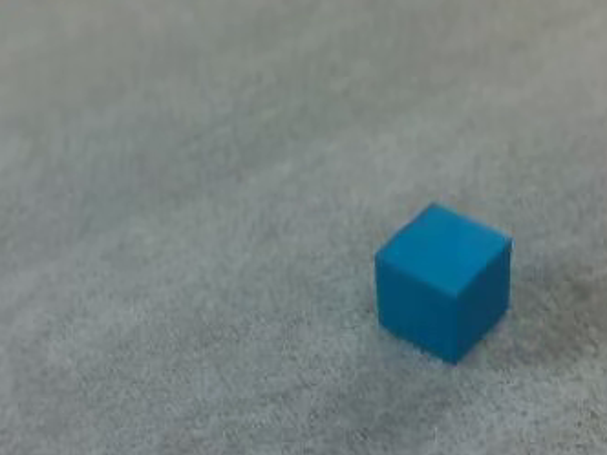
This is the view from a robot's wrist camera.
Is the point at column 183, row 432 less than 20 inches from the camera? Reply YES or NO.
YES
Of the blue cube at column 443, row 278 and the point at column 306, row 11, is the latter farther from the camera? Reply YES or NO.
YES
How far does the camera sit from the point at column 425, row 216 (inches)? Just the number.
15.8
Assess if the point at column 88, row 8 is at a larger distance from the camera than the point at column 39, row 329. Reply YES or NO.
YES
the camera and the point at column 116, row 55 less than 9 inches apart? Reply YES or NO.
NO
